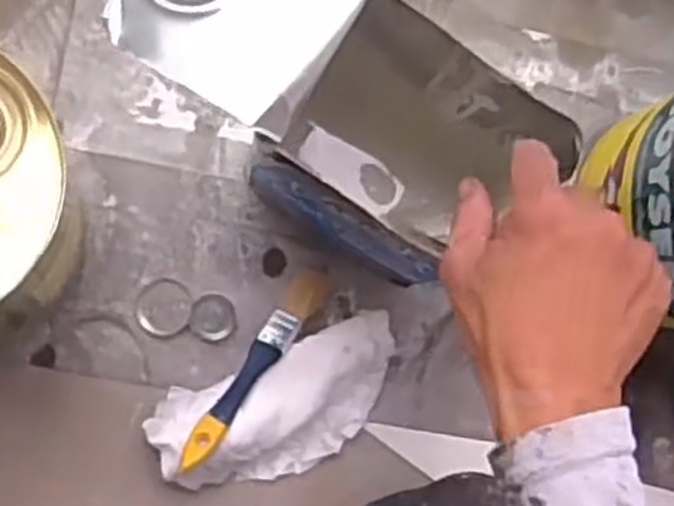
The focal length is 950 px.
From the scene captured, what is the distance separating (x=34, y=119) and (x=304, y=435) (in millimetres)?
323

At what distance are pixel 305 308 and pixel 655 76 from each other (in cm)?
33.2

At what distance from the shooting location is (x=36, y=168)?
49.8cm

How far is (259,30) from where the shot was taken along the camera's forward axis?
0.494 metres

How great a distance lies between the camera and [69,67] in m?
0.713

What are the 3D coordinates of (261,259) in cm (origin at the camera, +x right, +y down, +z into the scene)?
(-5.8, 0.5, 72.2)

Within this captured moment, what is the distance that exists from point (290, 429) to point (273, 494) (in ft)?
0.213

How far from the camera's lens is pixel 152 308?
70.9 cm

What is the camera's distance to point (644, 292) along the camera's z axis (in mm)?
404

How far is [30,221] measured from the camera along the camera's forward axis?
0.497m

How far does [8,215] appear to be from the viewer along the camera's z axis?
0.497 m

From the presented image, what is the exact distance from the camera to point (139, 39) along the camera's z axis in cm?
50.8

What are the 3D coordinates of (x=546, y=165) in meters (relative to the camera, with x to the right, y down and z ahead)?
(0.097, -0.040, 0.439)

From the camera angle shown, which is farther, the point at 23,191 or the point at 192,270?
the point at 192,270

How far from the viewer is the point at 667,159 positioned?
57.4cm

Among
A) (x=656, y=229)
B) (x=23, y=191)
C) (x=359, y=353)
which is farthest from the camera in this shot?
(x=359, y=353)

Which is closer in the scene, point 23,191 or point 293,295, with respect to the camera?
point 23,191

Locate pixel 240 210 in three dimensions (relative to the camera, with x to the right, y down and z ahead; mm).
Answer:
(-73, -32, 723)

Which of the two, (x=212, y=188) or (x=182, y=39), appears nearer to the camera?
(x=182, y=39)

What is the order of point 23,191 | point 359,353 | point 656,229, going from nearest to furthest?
point 23,191
point 656,229
point 359,353

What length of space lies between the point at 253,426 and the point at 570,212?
1.143ft

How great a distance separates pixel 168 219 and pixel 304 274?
0.363ft

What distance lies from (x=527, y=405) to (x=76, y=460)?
42.3cm
